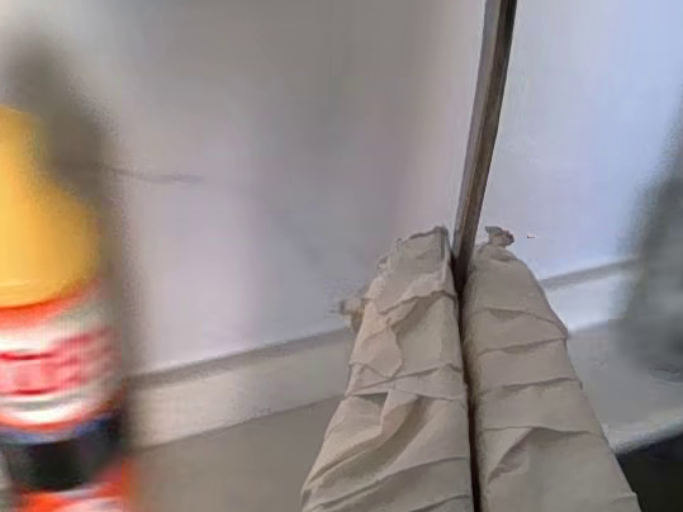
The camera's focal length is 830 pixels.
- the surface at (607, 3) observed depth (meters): 0.436
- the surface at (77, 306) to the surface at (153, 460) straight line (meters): 0.219
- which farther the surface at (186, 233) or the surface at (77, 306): surface at (186, 233)
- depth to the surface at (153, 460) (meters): 0.471
